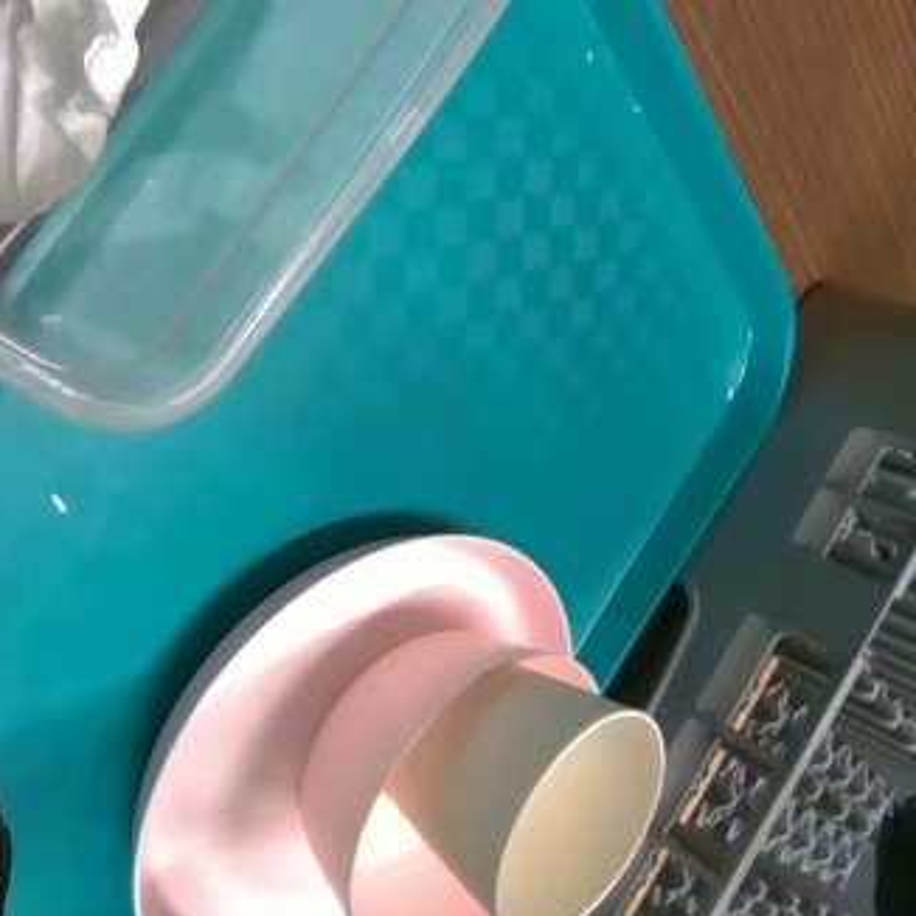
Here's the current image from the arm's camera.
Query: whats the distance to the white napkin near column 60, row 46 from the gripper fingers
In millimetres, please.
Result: 155 mm
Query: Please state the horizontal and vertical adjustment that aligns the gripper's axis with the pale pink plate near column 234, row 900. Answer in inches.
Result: 2.9 in left, 7.5 in down
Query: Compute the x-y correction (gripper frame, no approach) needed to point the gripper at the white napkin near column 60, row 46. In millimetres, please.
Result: 70 mm left, 75 mm up
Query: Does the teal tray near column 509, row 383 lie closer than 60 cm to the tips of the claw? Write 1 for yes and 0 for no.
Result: 1
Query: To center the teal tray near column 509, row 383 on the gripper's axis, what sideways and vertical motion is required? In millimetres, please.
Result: 23 mm right, 33 mm down
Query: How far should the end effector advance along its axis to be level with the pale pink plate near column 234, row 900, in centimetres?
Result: 15.4 cm
